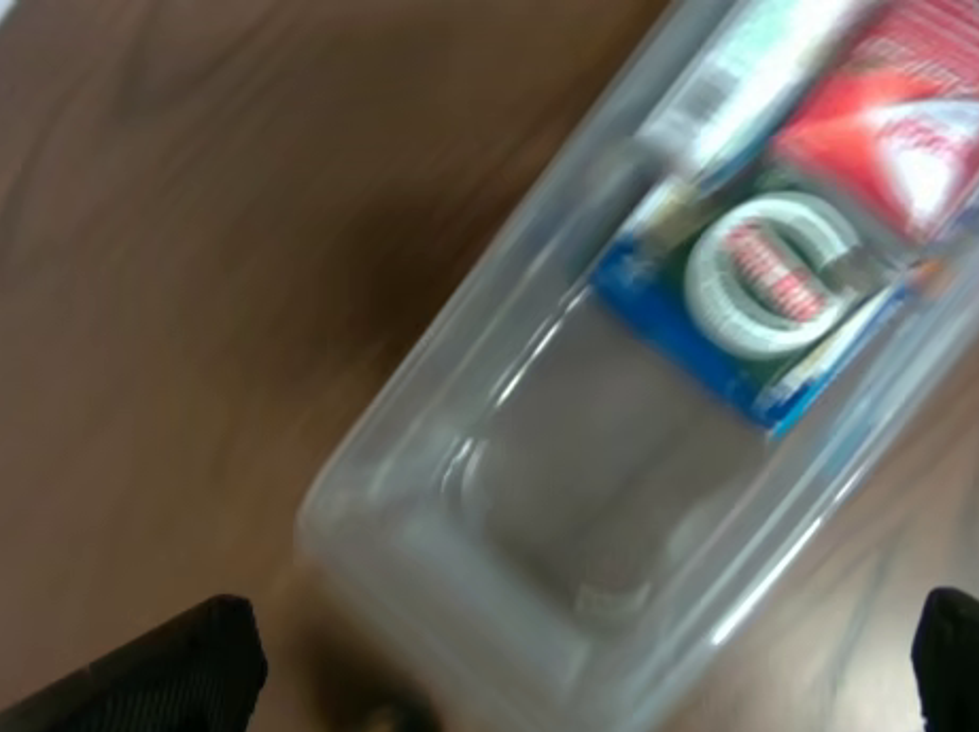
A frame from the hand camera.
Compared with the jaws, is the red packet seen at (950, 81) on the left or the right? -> right
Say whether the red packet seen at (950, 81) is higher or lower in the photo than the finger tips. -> higher
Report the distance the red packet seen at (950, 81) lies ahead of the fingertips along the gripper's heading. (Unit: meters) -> 0.177
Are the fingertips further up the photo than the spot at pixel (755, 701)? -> yes
